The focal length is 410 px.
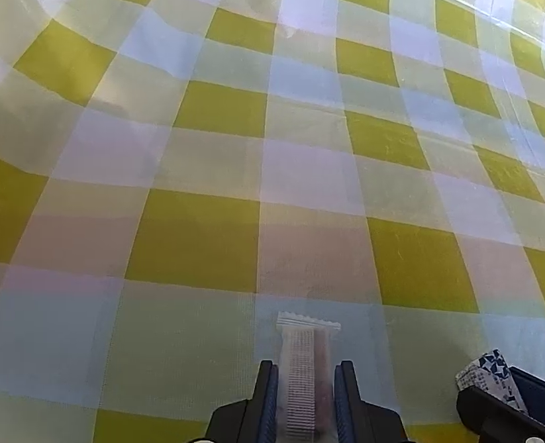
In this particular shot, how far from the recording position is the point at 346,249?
19.7cm

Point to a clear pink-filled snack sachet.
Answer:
[302,364]

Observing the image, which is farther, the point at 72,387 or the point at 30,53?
the point at 30,53

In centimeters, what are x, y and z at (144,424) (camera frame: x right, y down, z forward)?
(-4.6, 6.8, 12.4)

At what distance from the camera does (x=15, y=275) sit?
152 millimetres

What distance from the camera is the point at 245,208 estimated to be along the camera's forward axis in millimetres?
203

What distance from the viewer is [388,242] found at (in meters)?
0.206

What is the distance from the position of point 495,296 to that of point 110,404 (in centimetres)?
19.4

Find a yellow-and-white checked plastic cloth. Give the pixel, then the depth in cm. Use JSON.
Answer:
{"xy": [238, 132], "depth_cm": 24.6}

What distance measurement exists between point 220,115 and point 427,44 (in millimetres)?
254

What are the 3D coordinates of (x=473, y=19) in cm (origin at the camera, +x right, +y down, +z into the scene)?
(23.0, -25.0, 40.3)

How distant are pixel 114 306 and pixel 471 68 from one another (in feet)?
1.329

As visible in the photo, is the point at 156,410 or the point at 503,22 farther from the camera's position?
the point at 503,22

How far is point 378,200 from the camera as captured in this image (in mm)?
228

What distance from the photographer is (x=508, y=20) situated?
1.348 feet

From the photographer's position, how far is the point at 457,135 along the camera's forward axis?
1.009 feet

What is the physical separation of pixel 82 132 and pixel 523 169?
0.335 meters

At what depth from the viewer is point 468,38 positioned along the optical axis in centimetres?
39.4

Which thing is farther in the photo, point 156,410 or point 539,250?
point 539,250
